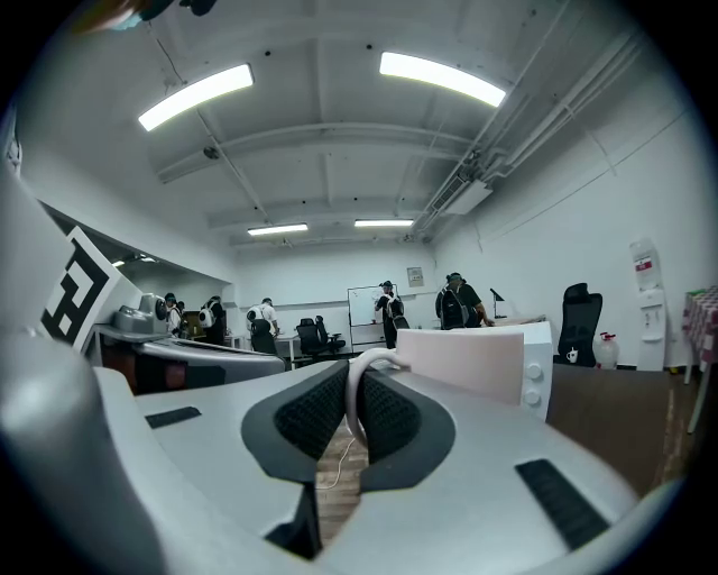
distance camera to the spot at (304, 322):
3.67 m.
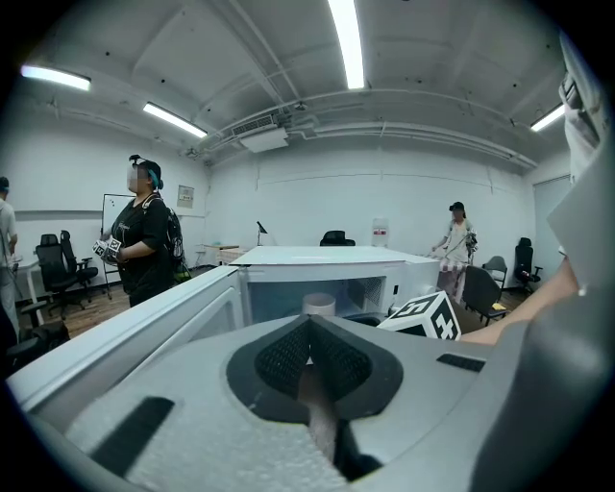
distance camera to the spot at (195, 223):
3.23 m.
